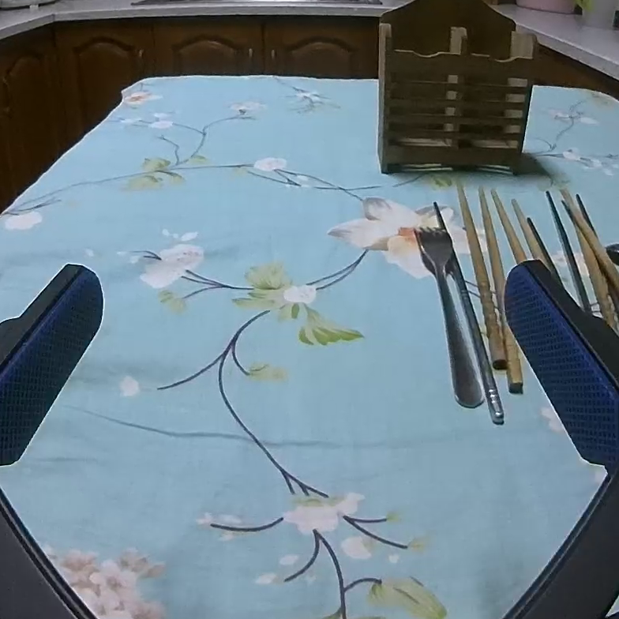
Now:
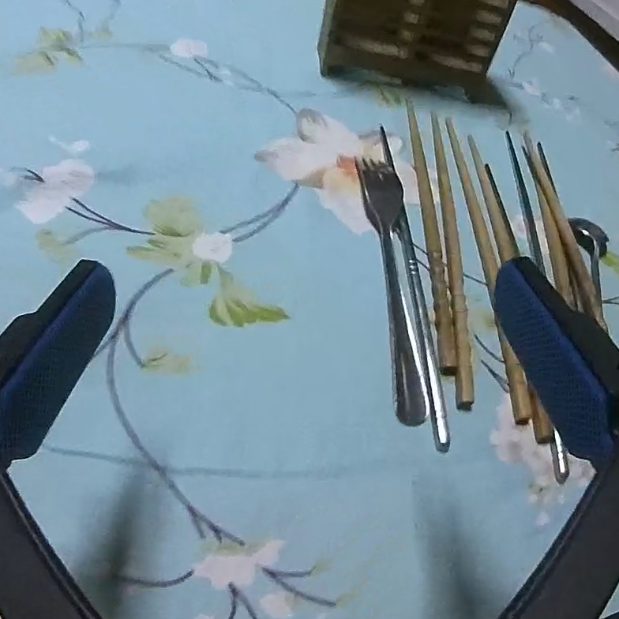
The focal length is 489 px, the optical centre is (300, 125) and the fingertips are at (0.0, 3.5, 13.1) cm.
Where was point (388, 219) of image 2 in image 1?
[441, 263]
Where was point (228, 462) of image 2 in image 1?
[314, 437]
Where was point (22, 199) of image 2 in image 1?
[144, 272]
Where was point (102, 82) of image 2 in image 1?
[200, 192]
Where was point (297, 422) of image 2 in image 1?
[372, 408]
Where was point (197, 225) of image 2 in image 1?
[287, 281]
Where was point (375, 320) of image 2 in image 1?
[435, 335]
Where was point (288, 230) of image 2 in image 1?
[361, 280]
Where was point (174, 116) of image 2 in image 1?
[263, 211]
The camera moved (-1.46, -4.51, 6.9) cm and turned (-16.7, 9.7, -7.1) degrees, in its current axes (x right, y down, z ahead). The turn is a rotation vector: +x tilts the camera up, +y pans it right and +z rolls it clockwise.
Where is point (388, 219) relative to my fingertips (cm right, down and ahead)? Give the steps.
Same point in image 1: (441, 263)
Lens distortion: too large to triangulate
Depth by eye ≈ 27.0 cm
Right of the camera ≈ 5.0 cm
Down from the camera ≈ 5.3 cm
Offset = (right, down, depth) - fingertips = (5.0, 5.3, 27.0) - (0.0, 3.5, 13.1) = (5.0, 1.8, 13.9) cm
Between the fingers? no
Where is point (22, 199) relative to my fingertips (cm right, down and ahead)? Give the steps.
Same point in image 1: (144, 272)
Lens distortion: large, but it has little effect on this depth
With the camera's turn undone = (144, 272) rotated by (16.7, -9.7, 7.1) degrees = (46, 104)
Parallax in y = 104 - 199 = -95 px
Pixels from centre = 104 - 125 = -21 px
Depth = (focal length * move down - pixels from centre * move ahead) / parallax = (489 * (-4.51) - (-21) * 6.9) / (-95) = (-2205.39 - (-144.9)) / (-95) = -2060.49 / (-95) = 21.7 cm
Right of the camera ≈ -14.1 cm
Down from the camera ≈ 3.7 cm
Offset = (right, down, depth) - fingertips = (-14.1, 3.7, 21.7) - (0.0, 3.5, 13.1) = (-14.1, 0.2, 8.6) cm
Between the fingers? no
